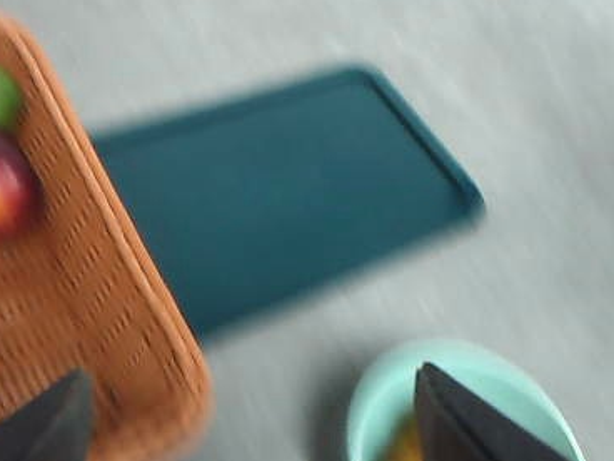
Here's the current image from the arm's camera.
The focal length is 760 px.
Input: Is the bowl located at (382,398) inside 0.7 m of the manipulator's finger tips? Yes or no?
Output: yes
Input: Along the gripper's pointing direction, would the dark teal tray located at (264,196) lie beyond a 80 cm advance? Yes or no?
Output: no
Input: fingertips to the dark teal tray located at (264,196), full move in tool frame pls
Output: 0.004 m to the right, 0.097 m down, 0.363 m forward
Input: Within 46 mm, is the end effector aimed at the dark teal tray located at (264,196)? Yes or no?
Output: no
